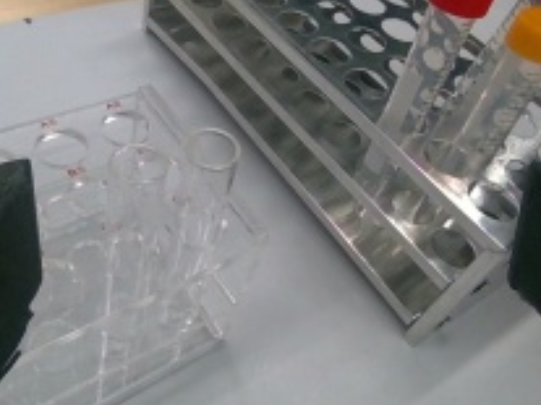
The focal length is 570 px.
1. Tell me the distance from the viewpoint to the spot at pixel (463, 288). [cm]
around 22.1 centimetres
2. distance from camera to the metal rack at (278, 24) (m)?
around 0.257 metres
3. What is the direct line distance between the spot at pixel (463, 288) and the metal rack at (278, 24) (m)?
around 0.137 metres
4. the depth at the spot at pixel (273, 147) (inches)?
around 11.2 inches
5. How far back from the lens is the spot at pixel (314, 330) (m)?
around 0.245 metres
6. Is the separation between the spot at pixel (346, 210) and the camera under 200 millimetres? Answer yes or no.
no
